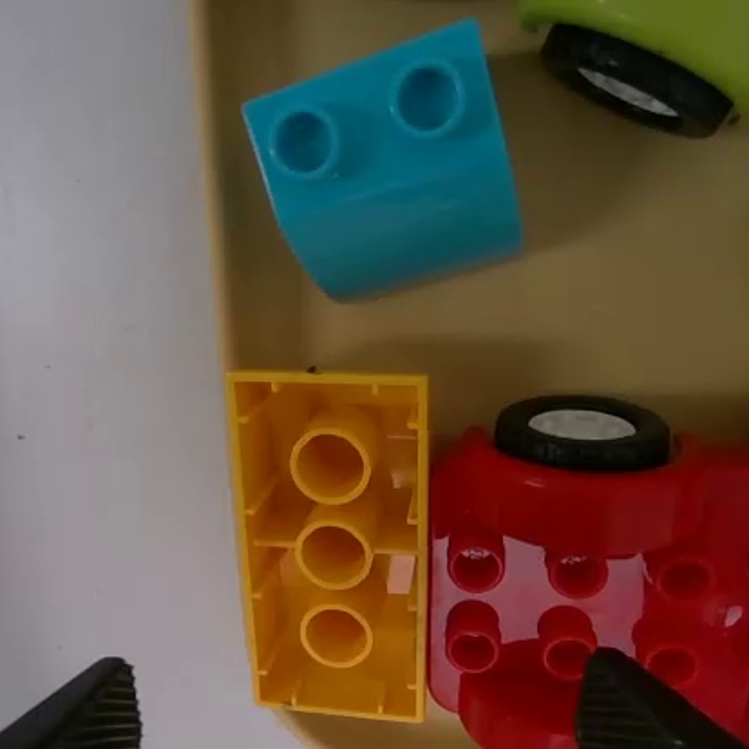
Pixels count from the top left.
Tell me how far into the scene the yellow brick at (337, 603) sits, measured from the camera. That's 4.9 inches.
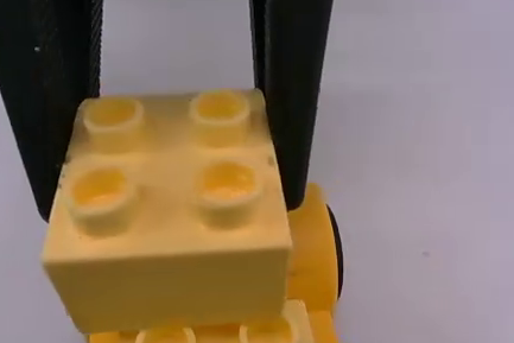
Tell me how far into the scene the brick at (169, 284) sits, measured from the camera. That's 2.6 inches.
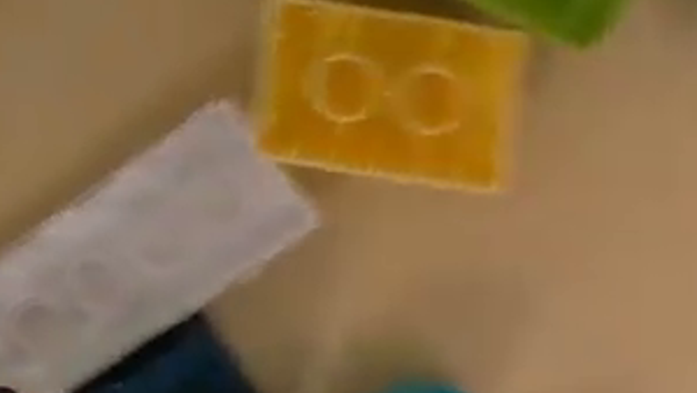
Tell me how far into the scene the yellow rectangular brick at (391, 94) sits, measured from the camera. That's 7.0 inches.
